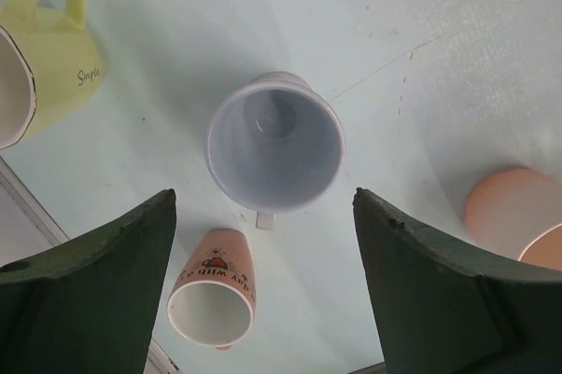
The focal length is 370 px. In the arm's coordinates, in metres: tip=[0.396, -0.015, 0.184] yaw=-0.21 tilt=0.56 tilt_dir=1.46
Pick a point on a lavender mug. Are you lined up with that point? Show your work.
Lavender mug: pixel (275, 145)
Going straight down, the gripper lands at: (275, 110)
Gap right in the picture ≈ 0.001 m
Gap up in the picture ≈ -0.026 m
Picture right, in the arm's axes = (cos(yaw), sin(yaw)) = (cos(-0.21), sin(-0.21)) = (0.978, -0.208)
Picture up, in the arm's axes = (-sin(yaw), cos(yaw)) = (0.208, 0.978)
Move = gap right × picture right + gap up × picture up = 0.001 × (0.978, -0.208) + (-0.026) × (0.208, 0.978) = (-0.004, -0.026) m
Target = tip + move = (0.396, -0.015) + (-0.004, -0.026) = (0.392, -0.041) m
Length of the move = √((-0.004)² + (-0.026)²) = 0.026 m
Lined up (within 0.02 m)? 0.026 ≥ 0.02, so no
